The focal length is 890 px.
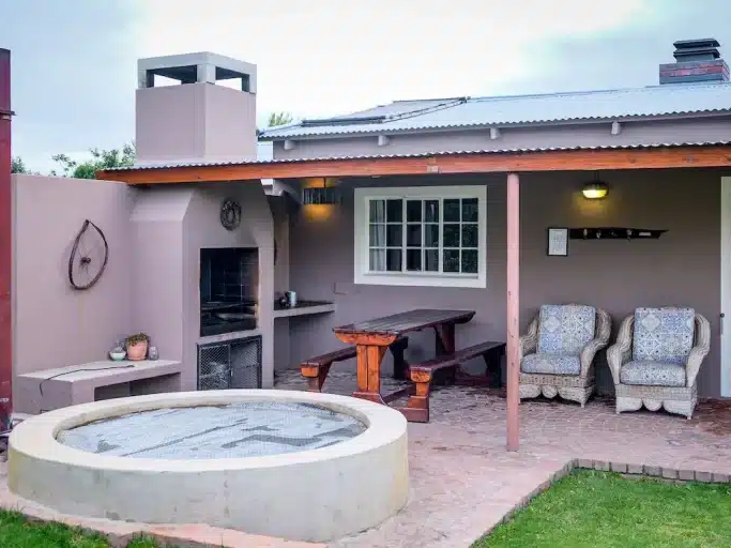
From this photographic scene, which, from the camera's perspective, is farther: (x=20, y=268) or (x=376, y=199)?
(x=376, y=199)

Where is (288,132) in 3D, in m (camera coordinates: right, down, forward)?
(-0.96, -1.77, 11.11)

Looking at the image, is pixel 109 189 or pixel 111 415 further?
pixel 109 189

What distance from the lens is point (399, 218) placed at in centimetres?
1028

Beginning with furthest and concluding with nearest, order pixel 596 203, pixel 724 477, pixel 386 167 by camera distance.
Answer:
pixel 596 203 > pixel 386 167 > pixel 724 477

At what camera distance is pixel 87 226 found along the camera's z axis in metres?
8.10

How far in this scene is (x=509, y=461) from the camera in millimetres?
6166

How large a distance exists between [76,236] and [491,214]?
430cm

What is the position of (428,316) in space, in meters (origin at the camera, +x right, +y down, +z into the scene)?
(0.65, 0.43, 9.12)

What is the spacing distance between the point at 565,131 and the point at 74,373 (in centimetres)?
556

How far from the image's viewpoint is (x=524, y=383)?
8403 millimetres

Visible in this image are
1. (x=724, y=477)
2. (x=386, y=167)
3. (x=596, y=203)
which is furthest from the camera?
(x=596, y=203)

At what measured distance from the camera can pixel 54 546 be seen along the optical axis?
437cm

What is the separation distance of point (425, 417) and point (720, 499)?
266cm

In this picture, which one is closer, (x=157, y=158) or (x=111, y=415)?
(x=111, y=415)

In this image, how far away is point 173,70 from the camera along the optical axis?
9815 millimetres

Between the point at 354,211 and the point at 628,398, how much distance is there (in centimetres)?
402

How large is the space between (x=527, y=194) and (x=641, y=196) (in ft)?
3.86

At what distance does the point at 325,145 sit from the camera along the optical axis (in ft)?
35.9

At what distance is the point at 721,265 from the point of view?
27.8ft

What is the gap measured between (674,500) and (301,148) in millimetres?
6920

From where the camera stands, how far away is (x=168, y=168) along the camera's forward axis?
8.27m

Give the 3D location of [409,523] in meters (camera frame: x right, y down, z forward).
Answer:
(0.24, 1.37, 4.86)
